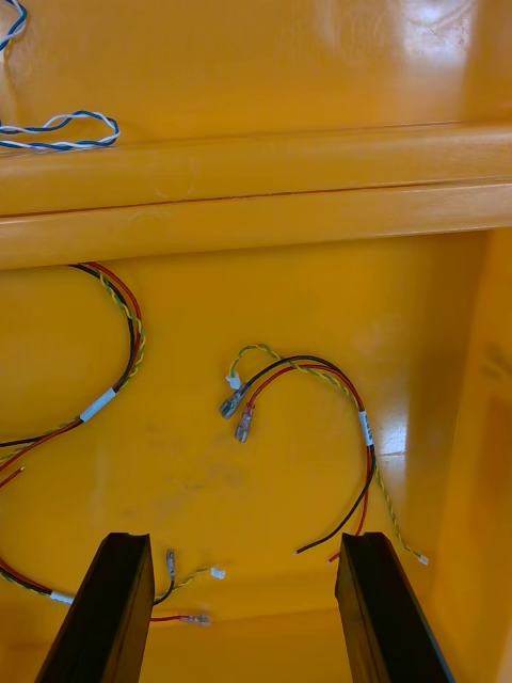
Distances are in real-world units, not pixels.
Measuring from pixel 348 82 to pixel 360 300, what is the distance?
0.095 metres

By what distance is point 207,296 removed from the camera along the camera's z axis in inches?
7.93

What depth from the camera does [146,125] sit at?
170 mm

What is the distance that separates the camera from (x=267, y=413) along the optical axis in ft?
0.751

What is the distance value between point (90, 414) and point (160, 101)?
148mm

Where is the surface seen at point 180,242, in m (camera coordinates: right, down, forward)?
(-0.020, -0.030, 0.128)

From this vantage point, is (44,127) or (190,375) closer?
(44,127)

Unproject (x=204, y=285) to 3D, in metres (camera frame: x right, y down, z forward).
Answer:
(-0.020, -0.026, 0.199)

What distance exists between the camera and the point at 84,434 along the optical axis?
0.738 ft

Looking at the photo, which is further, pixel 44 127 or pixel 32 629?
pixel 32 629

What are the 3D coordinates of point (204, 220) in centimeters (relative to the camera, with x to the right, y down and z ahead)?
(-1.3, -3.6, 12.6)

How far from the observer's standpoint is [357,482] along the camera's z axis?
0.833ft

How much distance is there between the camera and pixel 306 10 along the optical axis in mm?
161

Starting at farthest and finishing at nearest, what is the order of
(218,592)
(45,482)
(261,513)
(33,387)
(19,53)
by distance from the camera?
1. (218,592)
2. (261,513)
3. (45,482)
4. (33,387)
5. (19,53)

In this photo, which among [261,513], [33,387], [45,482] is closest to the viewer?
[33,387]

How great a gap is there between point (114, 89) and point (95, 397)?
141mm

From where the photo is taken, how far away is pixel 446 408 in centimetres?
23.9

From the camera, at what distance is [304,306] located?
0.682ft

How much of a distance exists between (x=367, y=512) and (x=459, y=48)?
247 millimetres

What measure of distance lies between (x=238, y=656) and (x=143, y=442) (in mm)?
171

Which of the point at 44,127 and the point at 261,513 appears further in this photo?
the point at 261,513

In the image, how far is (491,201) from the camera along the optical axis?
13.0 cm

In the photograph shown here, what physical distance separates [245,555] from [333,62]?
0.894ft
